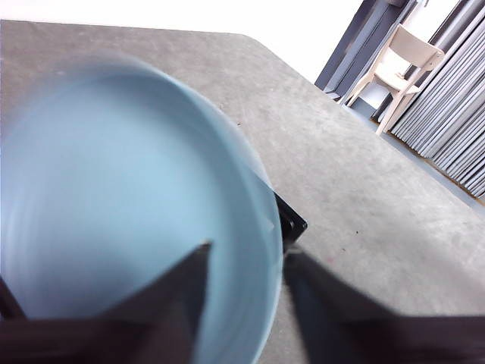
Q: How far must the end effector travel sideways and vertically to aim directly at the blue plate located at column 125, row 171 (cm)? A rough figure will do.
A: Left 6 cm / up 2 cm.
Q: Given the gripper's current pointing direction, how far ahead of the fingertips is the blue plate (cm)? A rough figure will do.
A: Approx. 4 cm.
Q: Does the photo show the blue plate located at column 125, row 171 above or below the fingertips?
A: Above.
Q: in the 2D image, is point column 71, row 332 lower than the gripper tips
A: Yes.
